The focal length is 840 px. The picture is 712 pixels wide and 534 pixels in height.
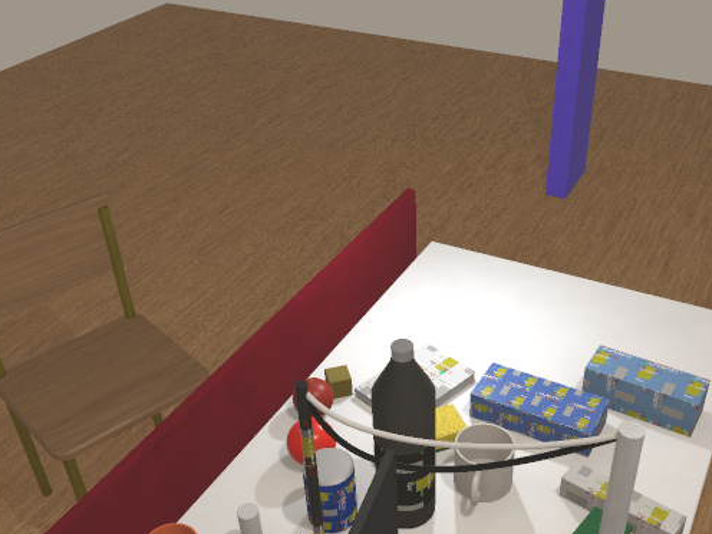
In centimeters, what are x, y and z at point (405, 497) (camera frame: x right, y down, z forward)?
(7.0, 33.0, 118.3)

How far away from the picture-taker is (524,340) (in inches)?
62.19

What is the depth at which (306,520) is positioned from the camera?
1.247m

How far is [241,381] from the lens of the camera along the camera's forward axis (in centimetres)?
141.6

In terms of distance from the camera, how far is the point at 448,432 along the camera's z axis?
133.7 centimetres

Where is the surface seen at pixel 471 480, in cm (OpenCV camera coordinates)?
(17.3, 32.0, 123.5)

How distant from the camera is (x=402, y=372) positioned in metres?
1.090

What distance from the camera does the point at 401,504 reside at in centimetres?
119.2

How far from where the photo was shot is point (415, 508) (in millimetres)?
1199

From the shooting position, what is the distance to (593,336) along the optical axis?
1.579 meters

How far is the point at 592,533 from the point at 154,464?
64.7 cm

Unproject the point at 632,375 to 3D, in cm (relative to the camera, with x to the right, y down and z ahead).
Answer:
(46.2, 18.2, 137.1)

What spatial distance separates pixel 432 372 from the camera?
148.7 centimetres
